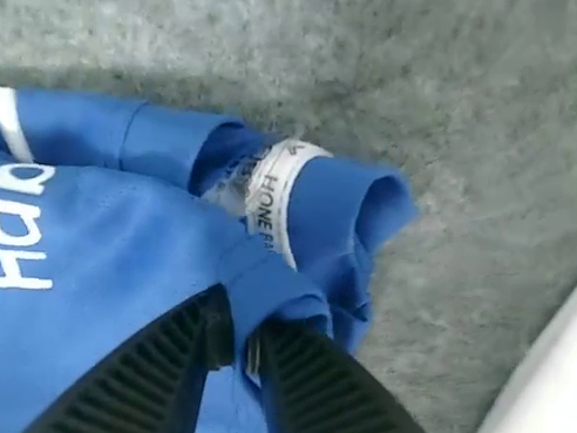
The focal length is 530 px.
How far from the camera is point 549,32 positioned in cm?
13.9

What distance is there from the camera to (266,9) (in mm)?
136

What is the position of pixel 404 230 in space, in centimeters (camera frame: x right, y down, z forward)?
(3.5, 0.4, 16.1)

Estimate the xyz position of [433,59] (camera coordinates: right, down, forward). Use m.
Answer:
(0.038, -0.042, 0.141)

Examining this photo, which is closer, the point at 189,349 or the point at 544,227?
the point at 189,349

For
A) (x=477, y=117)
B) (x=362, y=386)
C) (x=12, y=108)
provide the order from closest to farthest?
(x=362, y=386) → (x=12, y=108) → (x=477, y=117)

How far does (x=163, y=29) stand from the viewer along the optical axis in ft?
0.45

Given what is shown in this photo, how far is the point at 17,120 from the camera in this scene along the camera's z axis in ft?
0.42

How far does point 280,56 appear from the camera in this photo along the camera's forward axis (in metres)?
0.14

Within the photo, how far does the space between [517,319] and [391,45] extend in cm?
9.8

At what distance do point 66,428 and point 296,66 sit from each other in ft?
0.33

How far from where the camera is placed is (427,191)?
6.16 inches

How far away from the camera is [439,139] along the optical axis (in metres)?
0.15

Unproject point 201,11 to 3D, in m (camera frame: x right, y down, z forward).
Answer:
(-0.023, -0.053, 0.136)

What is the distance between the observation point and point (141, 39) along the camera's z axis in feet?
0.46

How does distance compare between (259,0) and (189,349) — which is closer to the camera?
(189,349)

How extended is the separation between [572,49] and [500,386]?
0.11 metres

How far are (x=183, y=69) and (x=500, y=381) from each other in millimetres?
146

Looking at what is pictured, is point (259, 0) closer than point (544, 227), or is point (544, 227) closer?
point (259, 0)

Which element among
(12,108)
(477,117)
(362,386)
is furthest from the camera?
(477,117)

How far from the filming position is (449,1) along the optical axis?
0.14m

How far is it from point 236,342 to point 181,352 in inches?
0.74

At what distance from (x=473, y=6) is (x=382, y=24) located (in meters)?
0.02
